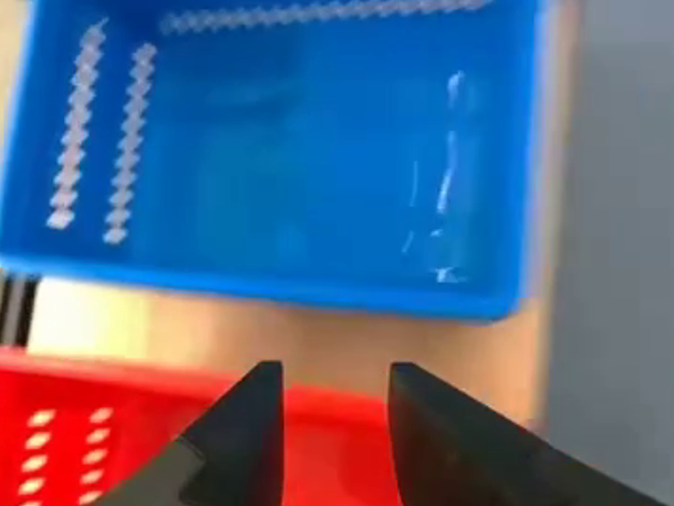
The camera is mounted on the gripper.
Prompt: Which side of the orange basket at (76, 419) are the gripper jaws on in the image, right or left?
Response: Right.

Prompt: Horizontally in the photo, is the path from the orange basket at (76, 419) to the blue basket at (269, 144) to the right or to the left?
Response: Right.

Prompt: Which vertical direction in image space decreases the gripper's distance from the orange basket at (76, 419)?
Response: Down.

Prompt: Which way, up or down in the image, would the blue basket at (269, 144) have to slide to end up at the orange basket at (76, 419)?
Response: Down.

